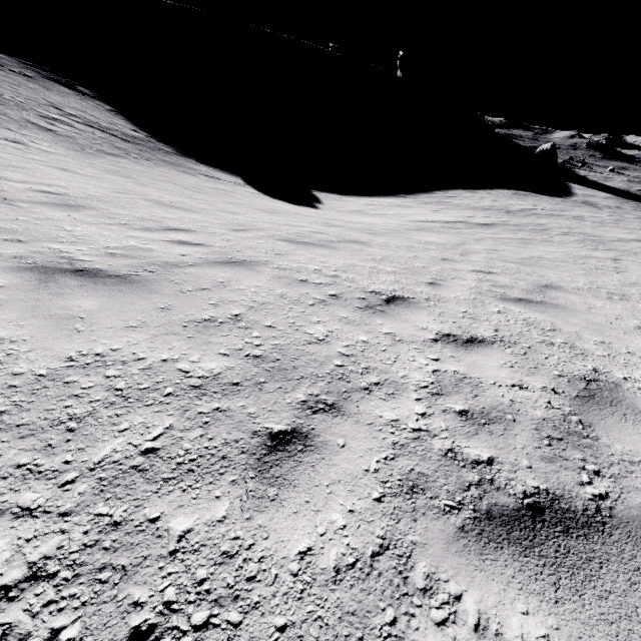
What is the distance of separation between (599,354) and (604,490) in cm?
235

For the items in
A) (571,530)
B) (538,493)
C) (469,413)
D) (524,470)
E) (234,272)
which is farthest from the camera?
(234,272)

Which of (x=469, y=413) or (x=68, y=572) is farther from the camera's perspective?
(x=469, y=413)

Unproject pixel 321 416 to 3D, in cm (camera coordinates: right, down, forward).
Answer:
(0, 61, 204)

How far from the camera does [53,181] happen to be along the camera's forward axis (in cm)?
774

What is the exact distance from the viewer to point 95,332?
237 cm

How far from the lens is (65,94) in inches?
999

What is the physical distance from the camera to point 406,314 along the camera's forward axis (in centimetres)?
377

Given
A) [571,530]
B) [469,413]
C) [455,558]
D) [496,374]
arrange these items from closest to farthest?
[455,558], [571,530], [469,413], [496,374]

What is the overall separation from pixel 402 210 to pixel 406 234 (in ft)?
40.3

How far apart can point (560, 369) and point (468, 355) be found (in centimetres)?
90

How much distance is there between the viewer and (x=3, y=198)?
5.34 metres

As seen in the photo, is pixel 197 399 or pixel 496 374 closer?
pixel 197 399

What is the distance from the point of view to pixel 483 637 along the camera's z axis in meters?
1.14

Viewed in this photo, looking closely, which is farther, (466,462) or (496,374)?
(496,374)

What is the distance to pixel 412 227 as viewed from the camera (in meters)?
14.5

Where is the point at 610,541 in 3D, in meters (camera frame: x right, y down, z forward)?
(1.40, 1.06, 1.54)

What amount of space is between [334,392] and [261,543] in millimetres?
1091

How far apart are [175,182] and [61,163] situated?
13.9 feet

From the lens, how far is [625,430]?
2.36 meters

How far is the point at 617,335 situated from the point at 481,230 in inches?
526

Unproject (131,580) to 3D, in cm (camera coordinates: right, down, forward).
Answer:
(-67, 92, 114)

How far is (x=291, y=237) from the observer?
6.97 meters
